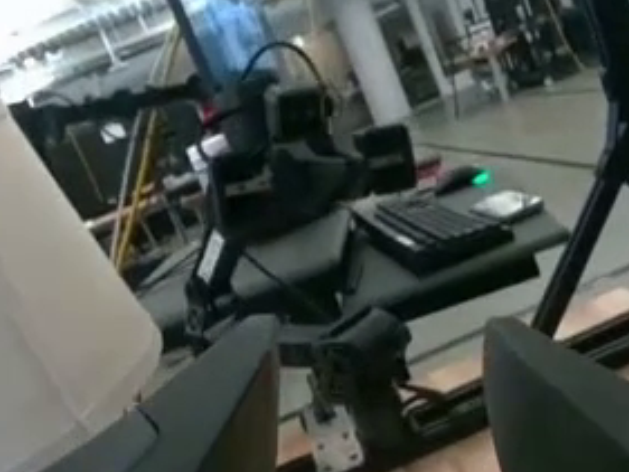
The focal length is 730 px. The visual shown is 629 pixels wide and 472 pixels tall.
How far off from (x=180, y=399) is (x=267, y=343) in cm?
2.1

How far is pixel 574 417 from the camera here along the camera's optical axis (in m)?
0.08

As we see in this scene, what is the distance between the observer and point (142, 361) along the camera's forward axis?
495 millimetres

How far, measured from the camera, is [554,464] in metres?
0.08

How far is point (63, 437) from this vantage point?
42.6cm

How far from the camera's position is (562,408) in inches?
3.10

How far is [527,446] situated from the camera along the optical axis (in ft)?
0.29

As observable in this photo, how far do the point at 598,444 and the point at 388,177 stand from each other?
23.96 inches

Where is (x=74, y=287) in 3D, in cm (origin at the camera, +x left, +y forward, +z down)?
(15.6, 47.3, 3.3)

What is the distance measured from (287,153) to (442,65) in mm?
4530

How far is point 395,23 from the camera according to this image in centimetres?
486.8

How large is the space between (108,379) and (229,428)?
0.41 meters

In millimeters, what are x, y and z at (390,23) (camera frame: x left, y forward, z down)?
(-513, 4869, -1438)

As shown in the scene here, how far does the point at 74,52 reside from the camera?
4.48 meters

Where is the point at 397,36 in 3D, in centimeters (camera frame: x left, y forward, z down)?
(-56.1, 488.9, -135.2)

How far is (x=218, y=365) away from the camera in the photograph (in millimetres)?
86
